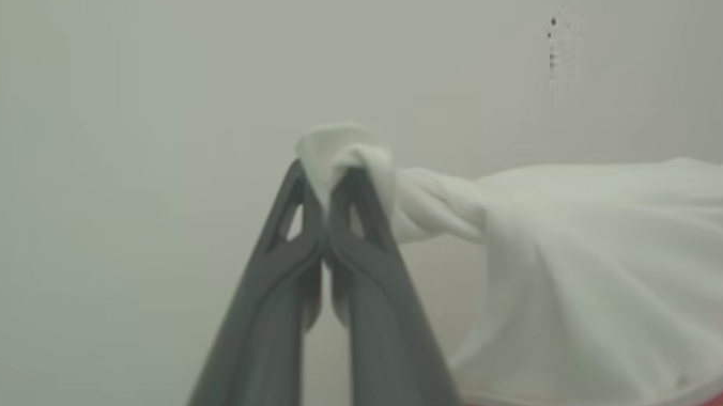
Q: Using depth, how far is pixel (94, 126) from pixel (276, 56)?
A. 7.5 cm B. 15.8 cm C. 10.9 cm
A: B. 15.8 cm
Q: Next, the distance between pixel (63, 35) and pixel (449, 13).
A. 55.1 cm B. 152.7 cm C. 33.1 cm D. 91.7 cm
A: C. 33.1 cm
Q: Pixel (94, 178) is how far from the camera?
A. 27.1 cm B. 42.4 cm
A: B. 42.4 cm
